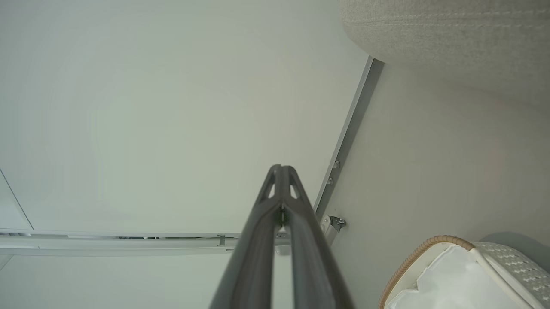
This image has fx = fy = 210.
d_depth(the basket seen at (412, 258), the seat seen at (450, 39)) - 21.1 cm
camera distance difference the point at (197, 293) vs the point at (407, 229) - 16.1 cm
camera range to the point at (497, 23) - 14.2 cm
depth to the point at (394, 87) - 69.9 cm
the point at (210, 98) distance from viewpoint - 68.1 cm
